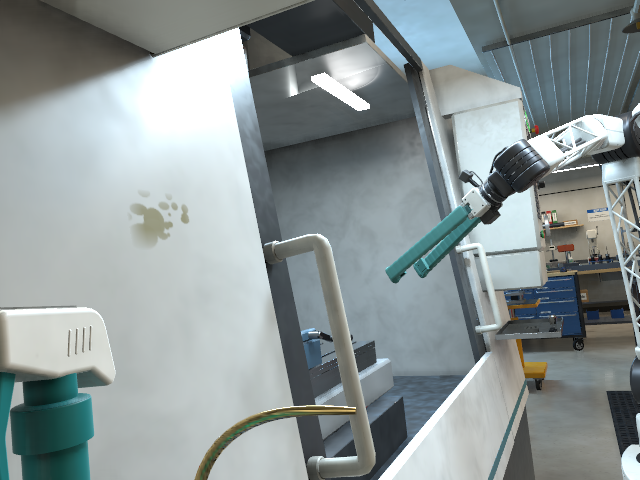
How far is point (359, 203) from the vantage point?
291.4 centimetres

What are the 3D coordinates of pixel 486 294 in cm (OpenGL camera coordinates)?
(67.3, -22.0, -213.8)

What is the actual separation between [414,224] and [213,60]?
7.177ft

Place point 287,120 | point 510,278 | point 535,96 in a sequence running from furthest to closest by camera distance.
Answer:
point 535,96
point 287,120
point 510,278

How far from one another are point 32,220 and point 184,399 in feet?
0.694

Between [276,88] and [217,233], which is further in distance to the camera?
[276,88]

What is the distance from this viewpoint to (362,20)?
1802 millimetres

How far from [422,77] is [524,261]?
32.08 inches

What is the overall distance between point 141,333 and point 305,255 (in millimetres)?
2585

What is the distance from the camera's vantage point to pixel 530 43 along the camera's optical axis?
403.9 cm

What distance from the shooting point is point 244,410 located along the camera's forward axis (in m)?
0.574

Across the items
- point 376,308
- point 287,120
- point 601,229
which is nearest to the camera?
point 287,120

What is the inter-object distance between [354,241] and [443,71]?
1077mm

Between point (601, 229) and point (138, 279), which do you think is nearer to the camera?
point (138, 279)

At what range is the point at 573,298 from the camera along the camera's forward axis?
6155 mm

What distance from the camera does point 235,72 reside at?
0.795 meters

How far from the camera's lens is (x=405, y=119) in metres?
2.807

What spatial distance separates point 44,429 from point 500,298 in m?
2.433

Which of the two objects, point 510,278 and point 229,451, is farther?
point 510,278

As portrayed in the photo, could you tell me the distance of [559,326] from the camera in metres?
2.156

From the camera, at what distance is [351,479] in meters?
1.347

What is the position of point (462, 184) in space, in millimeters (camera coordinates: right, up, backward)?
(568, 221, -2109)

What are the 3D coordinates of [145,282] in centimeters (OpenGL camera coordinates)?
(-16.1, -3.9, -48.9)
